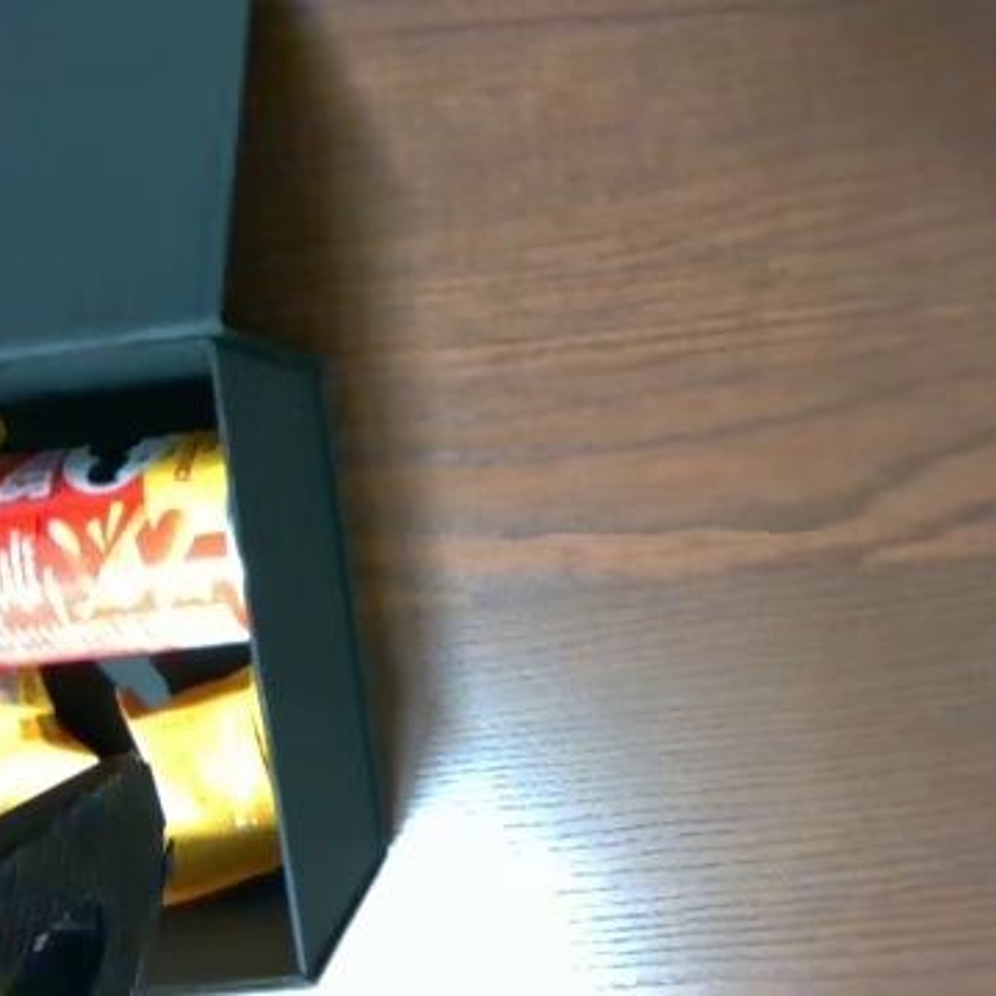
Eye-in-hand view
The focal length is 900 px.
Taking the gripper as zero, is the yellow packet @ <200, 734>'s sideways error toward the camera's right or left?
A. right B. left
B. left
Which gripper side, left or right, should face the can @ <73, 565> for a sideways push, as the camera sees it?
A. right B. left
B. left
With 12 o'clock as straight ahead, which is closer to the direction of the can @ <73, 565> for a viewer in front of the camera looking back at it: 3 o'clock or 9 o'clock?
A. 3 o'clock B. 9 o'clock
A. 3 o'clock
